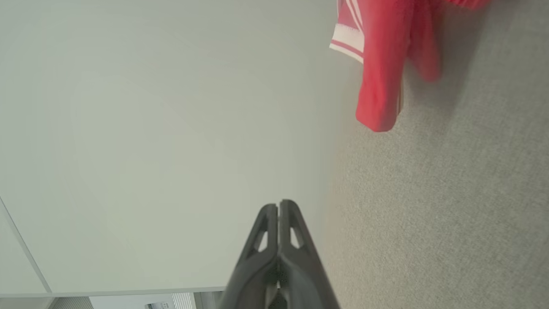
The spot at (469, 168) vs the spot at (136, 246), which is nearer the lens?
The spot at (469, 168)
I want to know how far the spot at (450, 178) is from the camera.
7.5 inches
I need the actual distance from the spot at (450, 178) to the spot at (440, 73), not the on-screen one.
2.7 inches
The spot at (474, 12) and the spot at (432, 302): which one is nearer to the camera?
The spot at (474, 12)
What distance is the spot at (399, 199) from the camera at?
9.9 inches
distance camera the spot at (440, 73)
8.0 inches
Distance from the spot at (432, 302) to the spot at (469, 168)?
4.0 inches
